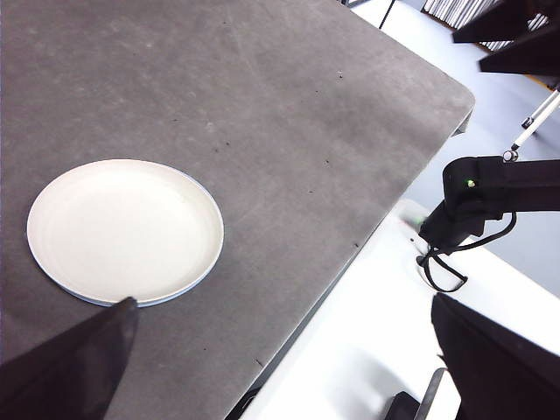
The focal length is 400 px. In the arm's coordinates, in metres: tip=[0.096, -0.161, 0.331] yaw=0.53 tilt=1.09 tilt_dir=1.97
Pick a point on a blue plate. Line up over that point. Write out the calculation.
Blue plate: at (202, 275)
Going straight down, the gripper lands: below the image
Error right in the image ≈ -0.027 m
Error up in the image ≈ 0.184 m
Image right, in the arm's axes = (cos(yaw), sin(yaw)) = (cos(0.53), sin(0.53)) = (0.863, 0.506)
Image up, in the arm's axes = (-sin(yaw), cos(yaw)) = (-0.506, 0.863)
Move = error right × image right + error up × image up = -0.027 × (0.863, 0.506) + 0.184 × (-0.506, 0.863) = (-0.116, 0.145) m
New position = tip + move = (0.096, -0.161) + (-0.116, 0.145) = (-0.020, -0.016) m
Length of the move = √((-0.116)² + 0.145²) = 0.186 m
Lined up before moving (within 0.02 m)? 0.186 ≥ 0.02, so no
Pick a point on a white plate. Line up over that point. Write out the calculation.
White plate: at (123, 230)
Going straight down, the gripper lands: below the image
Error right in the image ≈ -0.126 m
Error up in the image ≈ 0.234 m
Image right, in the arm's axes = (cos(yaw), sin(yaw)) = (cos(0.53), sin(0.53)) = (0.863, 0.506)
Image up, in the arm's axes = (-sin(yaw), cos(yaw)) = (-0.506, 0.863)
Move = error right × image right + error up × image up = -0.126 × (0.863, 0.506) + 0.234 × (-0.506, 0.863) = (-0.227, 0.138) m
New position = tip + move = (0.096, -0.161) + (-0.227, 0.138) = (-0.131, -0.023) m
Length of the move = √((-0.227)² + 0.138²) = 0.266 m
Lined up before moving (within 0.02 m)? 0.266 ≥ 0.02, so no
